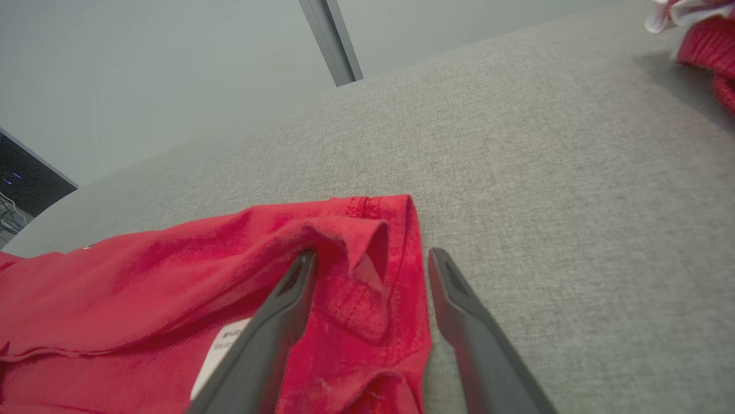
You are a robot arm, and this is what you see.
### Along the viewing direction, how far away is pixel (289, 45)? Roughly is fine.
0.58 m

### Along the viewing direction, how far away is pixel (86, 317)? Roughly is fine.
0.16 m

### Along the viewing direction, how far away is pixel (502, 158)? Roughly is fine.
0.15 m

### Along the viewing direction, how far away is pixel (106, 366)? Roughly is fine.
0.14 m

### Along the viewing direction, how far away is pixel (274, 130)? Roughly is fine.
0.27 m

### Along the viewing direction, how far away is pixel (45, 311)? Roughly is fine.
0.17 m

